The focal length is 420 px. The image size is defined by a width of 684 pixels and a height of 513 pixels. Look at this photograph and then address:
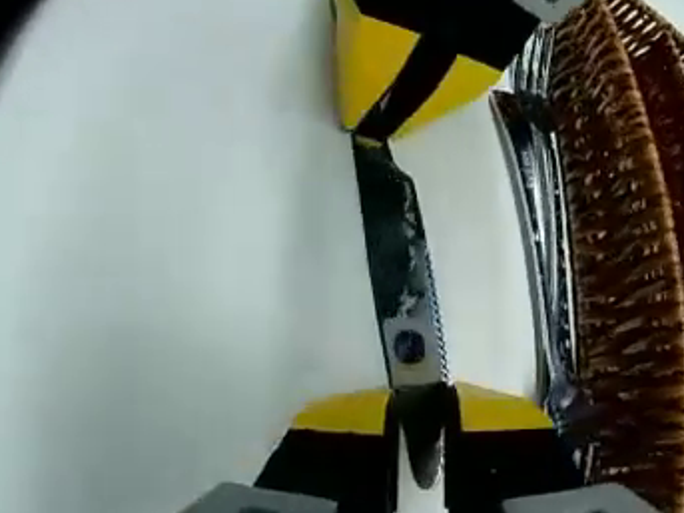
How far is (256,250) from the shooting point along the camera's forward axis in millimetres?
129

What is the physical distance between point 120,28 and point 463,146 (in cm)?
15.1

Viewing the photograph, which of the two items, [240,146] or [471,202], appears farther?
[471,202]

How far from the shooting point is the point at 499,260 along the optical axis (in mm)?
153

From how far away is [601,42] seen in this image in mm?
153

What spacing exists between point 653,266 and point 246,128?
6.08 inches

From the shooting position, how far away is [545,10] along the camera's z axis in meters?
0.102

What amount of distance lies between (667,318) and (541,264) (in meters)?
0.058

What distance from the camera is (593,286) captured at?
151mm

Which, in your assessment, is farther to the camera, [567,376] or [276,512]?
[567,376]

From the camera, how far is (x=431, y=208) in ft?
0.494

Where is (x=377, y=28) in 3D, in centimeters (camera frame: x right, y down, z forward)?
(0.8, -6.2, 10.3)

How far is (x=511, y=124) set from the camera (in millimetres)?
172

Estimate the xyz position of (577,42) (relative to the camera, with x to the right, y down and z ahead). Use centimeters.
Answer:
(11.9, -10.9, 17.2)

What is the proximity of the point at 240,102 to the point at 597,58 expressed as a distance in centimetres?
16.3

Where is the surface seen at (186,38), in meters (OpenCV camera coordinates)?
(-0.064, -0.081, 0.140)

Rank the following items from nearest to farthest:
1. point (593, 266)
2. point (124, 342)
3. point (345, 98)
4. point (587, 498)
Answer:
point (587, 498)
point (124, 342)
point (345, 98)
point (593, 266)

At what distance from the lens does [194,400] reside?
0.366 feet

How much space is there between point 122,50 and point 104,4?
0.101 feet

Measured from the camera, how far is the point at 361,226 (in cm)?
14.1

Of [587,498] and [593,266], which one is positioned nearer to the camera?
[587,498]

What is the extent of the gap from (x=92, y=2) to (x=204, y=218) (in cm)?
11.3

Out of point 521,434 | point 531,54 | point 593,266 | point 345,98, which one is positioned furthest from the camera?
point 531,54
